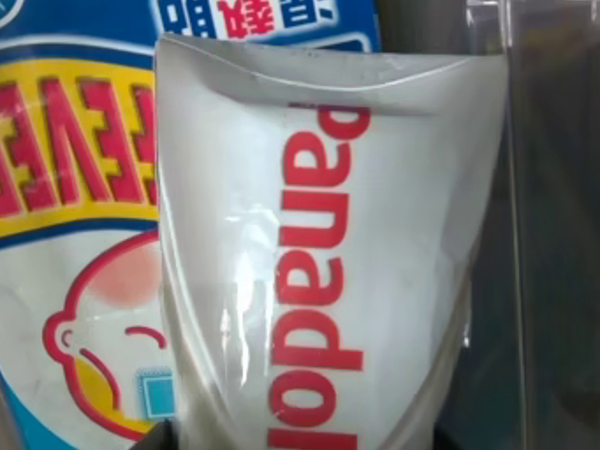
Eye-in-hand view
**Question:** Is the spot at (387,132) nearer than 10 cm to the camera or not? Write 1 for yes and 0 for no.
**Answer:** 1

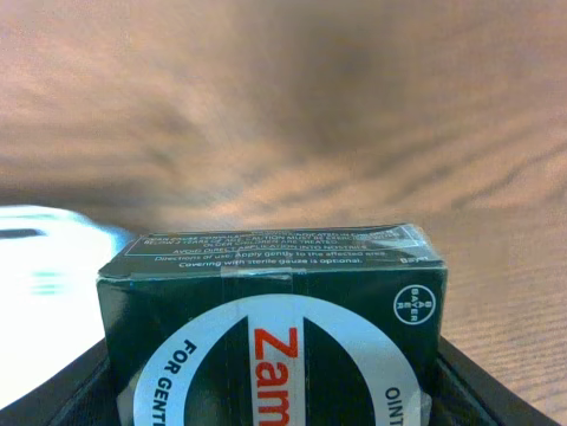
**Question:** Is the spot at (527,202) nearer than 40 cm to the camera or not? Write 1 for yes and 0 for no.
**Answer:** 1

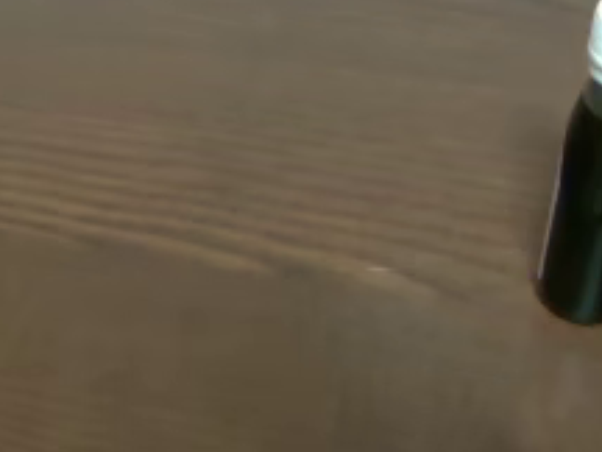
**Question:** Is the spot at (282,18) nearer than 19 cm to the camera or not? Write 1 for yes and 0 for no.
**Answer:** 0

